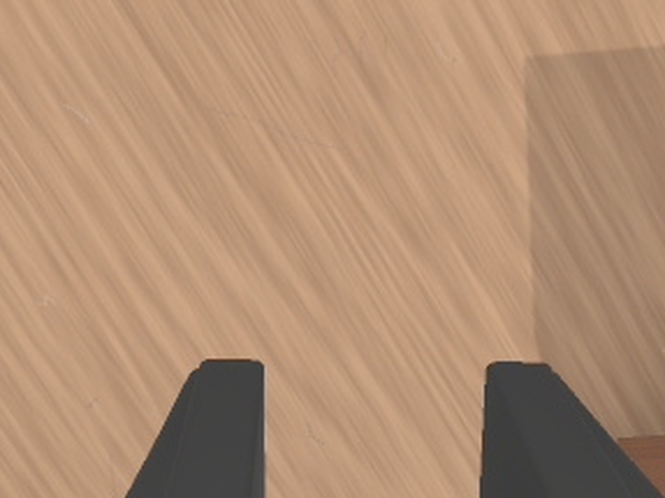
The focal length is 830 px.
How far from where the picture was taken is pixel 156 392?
0.618 feet

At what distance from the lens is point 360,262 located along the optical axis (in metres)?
0.181

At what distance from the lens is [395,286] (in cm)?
18.3

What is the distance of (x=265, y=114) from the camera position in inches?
6.70

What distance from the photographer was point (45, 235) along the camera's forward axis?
0.579 ft

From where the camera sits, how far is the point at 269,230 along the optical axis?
178mm
